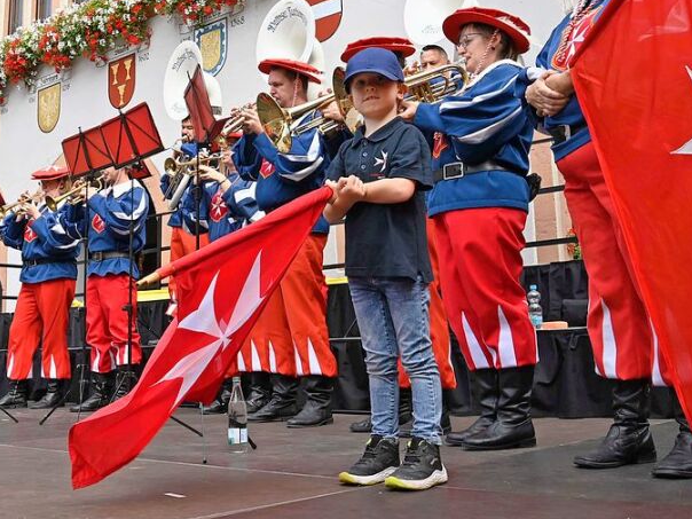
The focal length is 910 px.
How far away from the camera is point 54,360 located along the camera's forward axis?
8.96m

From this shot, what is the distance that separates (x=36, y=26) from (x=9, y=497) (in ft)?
41.4

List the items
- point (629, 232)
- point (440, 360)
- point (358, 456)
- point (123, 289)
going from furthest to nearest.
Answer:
point (123, 289), point (440, 360), point (358, 456), point (629, 232)

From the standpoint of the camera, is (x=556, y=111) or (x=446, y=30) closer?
(x=556, y=111)

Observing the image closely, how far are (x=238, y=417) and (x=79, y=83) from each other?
33.2ft

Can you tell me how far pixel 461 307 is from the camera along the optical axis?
188 inches

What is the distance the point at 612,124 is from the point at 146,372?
76.4 inches

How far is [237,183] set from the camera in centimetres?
704

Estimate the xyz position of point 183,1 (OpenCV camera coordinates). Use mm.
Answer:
(-2173, -3466, 11907)

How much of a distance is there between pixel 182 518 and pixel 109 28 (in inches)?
445

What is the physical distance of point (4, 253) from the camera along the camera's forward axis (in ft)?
48.3

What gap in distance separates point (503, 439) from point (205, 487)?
1.65m

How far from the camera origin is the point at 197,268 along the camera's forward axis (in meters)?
3.74

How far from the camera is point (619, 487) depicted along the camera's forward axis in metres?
3.39

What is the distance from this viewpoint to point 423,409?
3600 mm

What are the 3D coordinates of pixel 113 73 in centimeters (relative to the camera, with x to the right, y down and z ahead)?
(-348, -278, 1326)

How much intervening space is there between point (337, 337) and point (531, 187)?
309 cm

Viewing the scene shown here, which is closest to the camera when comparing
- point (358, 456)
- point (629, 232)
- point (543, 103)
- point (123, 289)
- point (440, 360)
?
point (629, 232)

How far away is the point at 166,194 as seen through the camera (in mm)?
8193

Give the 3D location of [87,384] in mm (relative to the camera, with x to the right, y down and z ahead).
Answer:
(-2684, 1299, 9379)

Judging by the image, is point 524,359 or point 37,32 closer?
point 524,359

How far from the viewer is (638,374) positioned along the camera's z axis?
3970mm

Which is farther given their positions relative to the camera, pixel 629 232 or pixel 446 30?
pixel 446 30
